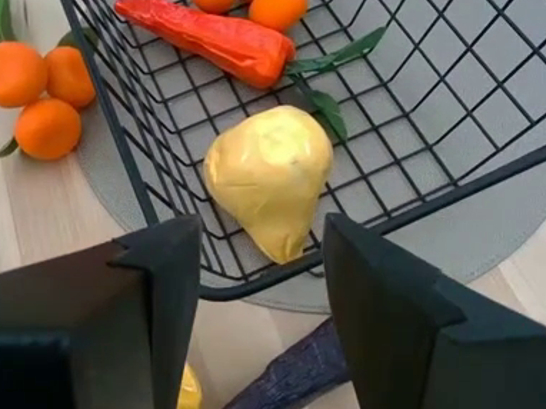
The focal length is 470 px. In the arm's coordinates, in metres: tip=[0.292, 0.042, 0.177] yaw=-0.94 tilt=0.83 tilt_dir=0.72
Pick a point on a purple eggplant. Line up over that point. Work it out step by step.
Purple eggplant: pixel (293, 372)
Spot straight below the gripper: (253, 294)
Gap right in the image ≈ 0.018 m
Gap up in the image ≈ -0.019 m
Image right, in the arm's axes = (cos(yaw), sin(yaw)) = (cos(-0.94), sin(-0.94)) = (0.590, -0.808)
Image up, in the arm's axes = (-sin(yaw), cos(yaw)) = (0.808, 0.590)
Move = gap right · image right + gap up · image up = 0.018 · (0.590, -0.808) + (-0.019) · (0.808, 0.590) = (-0.005, -0.026) m
New position = tip + move = (0.292, 0.042) + (-0.005, -0.026) = (0.287, 0.016) m
Length of the move = √((-0.005)² + (-0.026)²) = 0.026 m
Already lined up (within 0.02 m)? 0.026 ≥ 0.02, so no
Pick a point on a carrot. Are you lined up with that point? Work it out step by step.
Carrot: pixel (206, 33)
Spot straight below the gripper: (253, 294)
Gap right in the image ≈ -0.025 m
Gap up in the image ≈ 0.200 m
Image right, in the arm's axes = (cos(yaw), sin(yaw)) = (cos(-0.94), sin(-0.94)) = (0.590, -0.808)
Image up, in the arm's axes = (-sin(yaw), cos(yaw)) = (0.808, 0.590)
Move = gap right · image right + gap up · image up = -0.025 · (0.590, -0.808) + 0.200 · (0.808, 0.590) = (0.147, 0.138) m
New position = tip + move = (0.292, 0.042) + (0.147, 0.138) = (0.439, 0.180) m
Length of the move = √(0.147² + 0.138²) = 0.202 m
Lined up (within 0.02 m)? 0.202 ≥ 0.02, so no
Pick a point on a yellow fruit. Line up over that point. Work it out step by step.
Yellow fruit: pixel (272, 180)
Spot straight below the gripper: (253, 294)
Gap right in the image ≈ 0.012 m
Gap up in the image ≈ 0.069 m
Image right, in the arm's axes = (cos(yaw), sin(yaw)) = (cos(-0.94), sin(-0.94)) = (0.590, -0.808)
Image up, in the arm's axes = (-sin(yaw), cos(yaw)) = (0.808, 0.590)
Move = gap right · image right + gap up · image up = 0.012 · (0.590, -0.808) + 0.069 · (0.808, 0.590) = (0.063, 0.031) m
New position = tip + move = (0.292, 0.042) + (0.063, 0.031) = (0.355, 0.073) m
Length of the move = √(0.063² + 0.031²) = 0.070 m
Already lined up (within 0.02 m)? 0.070 ≥ 0.02, so no
